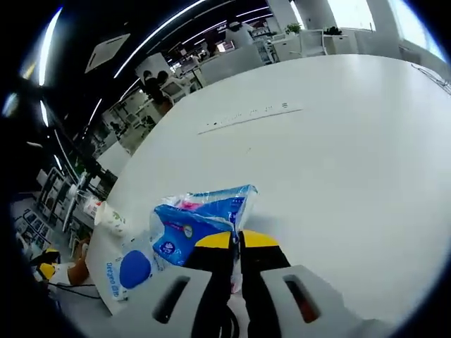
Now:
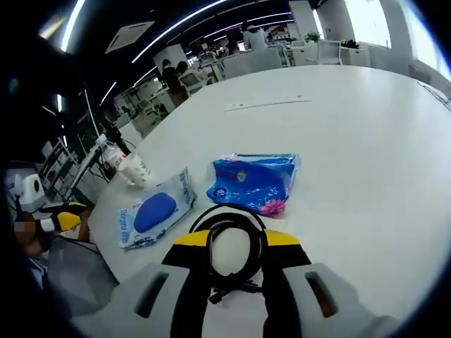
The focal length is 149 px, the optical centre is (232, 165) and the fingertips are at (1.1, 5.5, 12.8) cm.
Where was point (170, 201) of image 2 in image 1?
[144, 260]
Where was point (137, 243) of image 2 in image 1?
[126, 299]
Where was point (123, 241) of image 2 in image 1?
[115, 295]
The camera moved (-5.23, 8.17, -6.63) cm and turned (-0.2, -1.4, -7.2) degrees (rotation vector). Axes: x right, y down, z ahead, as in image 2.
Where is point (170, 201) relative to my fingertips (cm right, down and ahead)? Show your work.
Match in image 1: (144, 260)
Lens distortion: too large to triangulate
Estimated depth ≈ 25.3 cm
Right of the camera ≈ -11.5 cm
Down from the camera ≈ 6.6 cm
Offset = (right, down, depth) − fingertips = (-11.5, 6.6, 25.3) − (1.1, 5.5, 12.8) = (-12.6, 1.1, 12.5) cm
Is that point where the fingertips would close? no
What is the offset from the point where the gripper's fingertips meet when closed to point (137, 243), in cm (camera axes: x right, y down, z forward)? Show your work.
Match in image 1: (126, 299)
Lens distortion: too large to triangulate
Estimated depth ≈ 20.6 cm
Right of the camera ≈ -17.6 cm
Down from the camera ≈ 14.5 cm
Offset = (right, down, depth) − fingertips = (-17.6, 14.5, 20.6) − (1.1, 5.5, 12.8) = (-18.7, 9.0, 7.8) cm
Is that point where the fingertips would close? no
